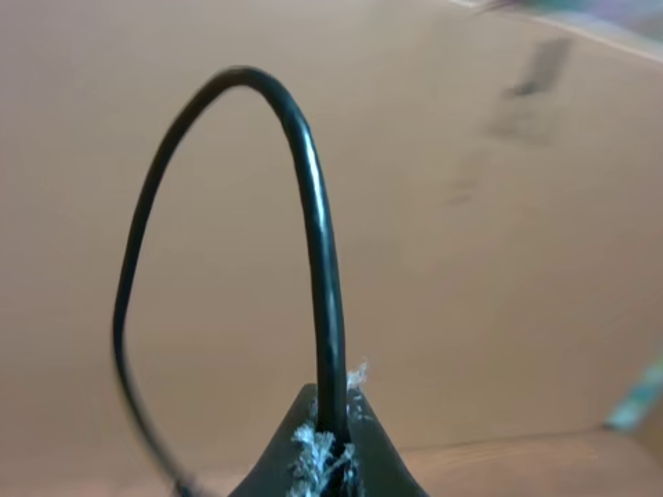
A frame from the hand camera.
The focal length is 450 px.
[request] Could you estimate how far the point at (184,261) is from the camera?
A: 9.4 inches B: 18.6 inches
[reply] B
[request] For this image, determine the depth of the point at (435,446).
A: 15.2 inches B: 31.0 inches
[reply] B
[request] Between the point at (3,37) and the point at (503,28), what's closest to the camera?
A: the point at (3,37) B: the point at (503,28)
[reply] A
